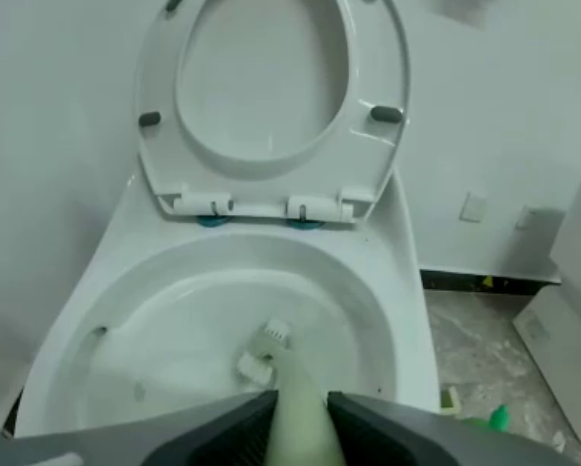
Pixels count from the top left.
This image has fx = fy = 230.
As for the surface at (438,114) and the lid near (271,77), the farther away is the surface at (438,114).
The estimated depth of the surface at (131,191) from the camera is 0.319 meters.
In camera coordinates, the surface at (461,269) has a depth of 0.732 meters.
